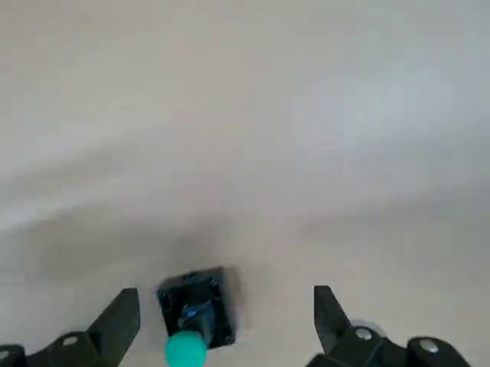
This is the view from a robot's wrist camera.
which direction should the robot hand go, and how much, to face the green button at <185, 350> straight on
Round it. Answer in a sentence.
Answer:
Move 5 centimetres left and 11 centimetres down to align with the green button at <185, 350>.
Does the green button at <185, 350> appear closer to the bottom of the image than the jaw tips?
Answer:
Yes.
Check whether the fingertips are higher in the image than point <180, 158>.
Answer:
No.
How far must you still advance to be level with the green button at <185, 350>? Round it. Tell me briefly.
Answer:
11 centimetres.
